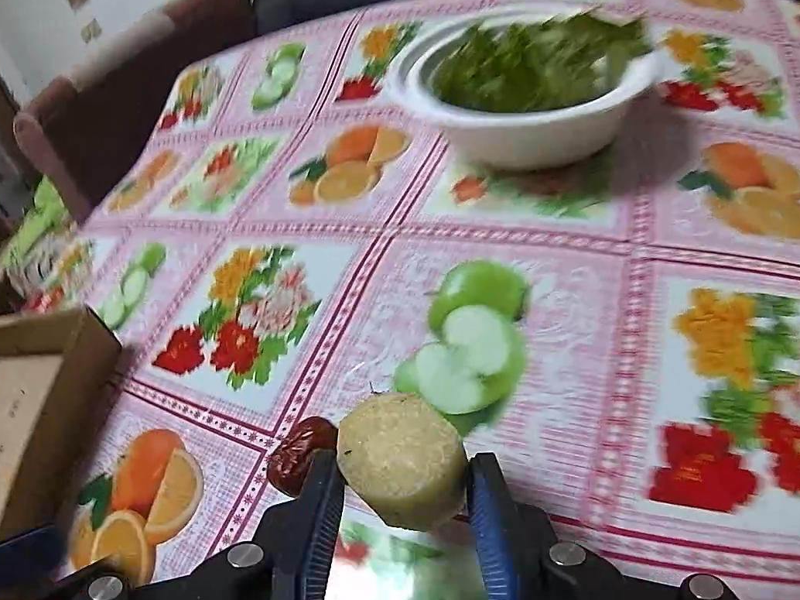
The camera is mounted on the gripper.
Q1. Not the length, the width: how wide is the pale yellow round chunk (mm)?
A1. 36

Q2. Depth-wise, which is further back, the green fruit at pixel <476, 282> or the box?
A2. box

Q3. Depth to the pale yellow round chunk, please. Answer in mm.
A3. 103

